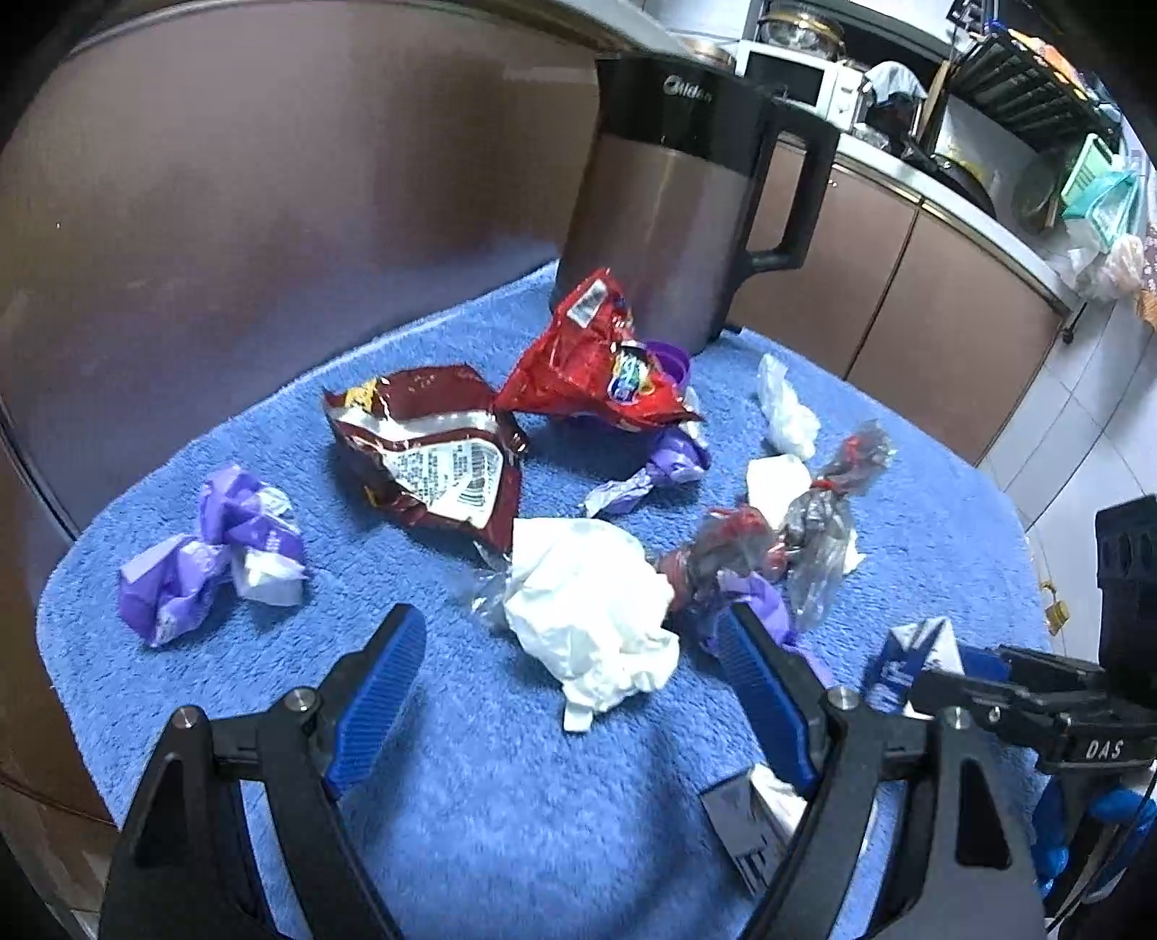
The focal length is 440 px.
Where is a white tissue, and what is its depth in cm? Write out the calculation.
Position in the image: (584, 605)
Endpoints: (519, 641), (654, 569)
Span in pixels = √((654 − 519)² + (641 − 569)²) = 153 px
Real span ≈ 5.1 cm
Distance = focal length × real span ÷ span in pixels = 440 × 5.1 ÷ 153 = 14.7 cm
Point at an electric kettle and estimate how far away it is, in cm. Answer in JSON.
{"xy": [685, 135], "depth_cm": 22.3}
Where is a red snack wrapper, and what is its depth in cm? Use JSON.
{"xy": [432, 452], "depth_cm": 19.3}
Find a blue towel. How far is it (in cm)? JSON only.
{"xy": [488, 823], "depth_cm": 11.2}
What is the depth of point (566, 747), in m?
0.137
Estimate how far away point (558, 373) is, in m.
0.206
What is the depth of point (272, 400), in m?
0.235
